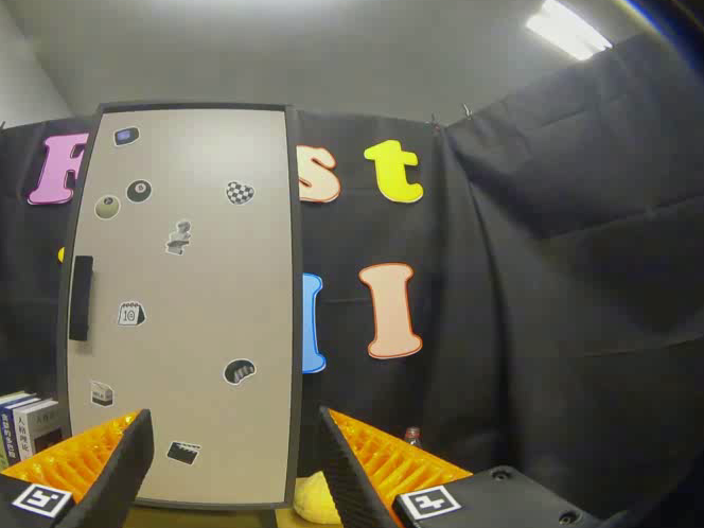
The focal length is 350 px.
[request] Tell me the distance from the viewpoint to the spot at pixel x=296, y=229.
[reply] 0.473 m
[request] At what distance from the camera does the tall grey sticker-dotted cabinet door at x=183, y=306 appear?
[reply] 0.392 m
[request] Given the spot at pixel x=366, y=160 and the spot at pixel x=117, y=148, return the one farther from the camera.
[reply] The spot at pixel x=366, y=160
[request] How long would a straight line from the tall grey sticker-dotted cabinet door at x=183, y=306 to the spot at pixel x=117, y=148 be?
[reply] 0.306 m
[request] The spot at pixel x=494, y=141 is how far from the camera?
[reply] 1.105 m
